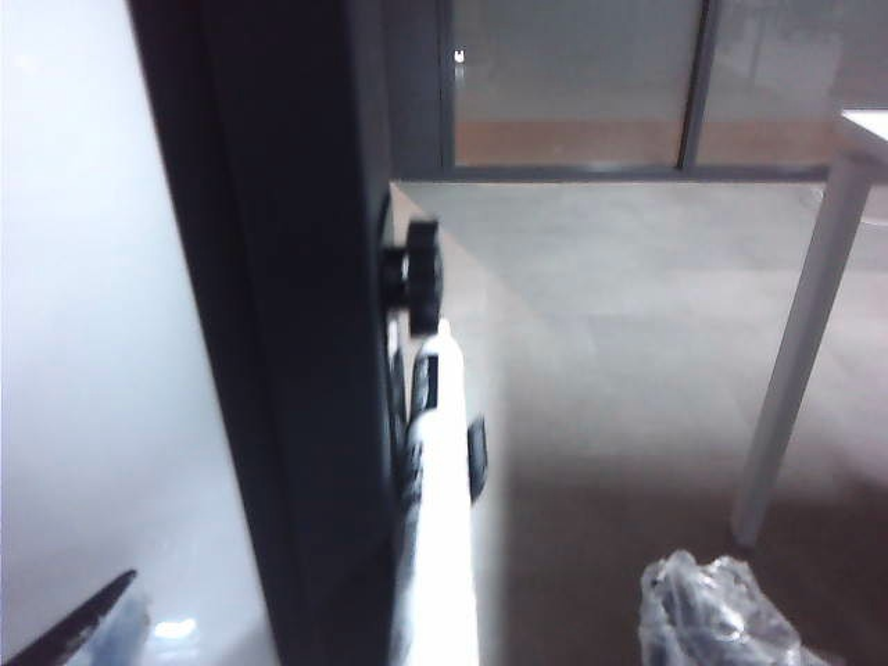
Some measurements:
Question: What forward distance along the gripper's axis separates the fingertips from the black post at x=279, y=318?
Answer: 0.030 m

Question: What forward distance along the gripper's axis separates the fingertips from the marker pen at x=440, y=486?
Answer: 0.034 m

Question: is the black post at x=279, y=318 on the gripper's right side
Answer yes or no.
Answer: no

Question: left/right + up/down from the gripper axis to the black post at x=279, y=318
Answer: left 0.021 m / up 0.027 m

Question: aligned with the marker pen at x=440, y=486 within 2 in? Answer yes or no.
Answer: yes

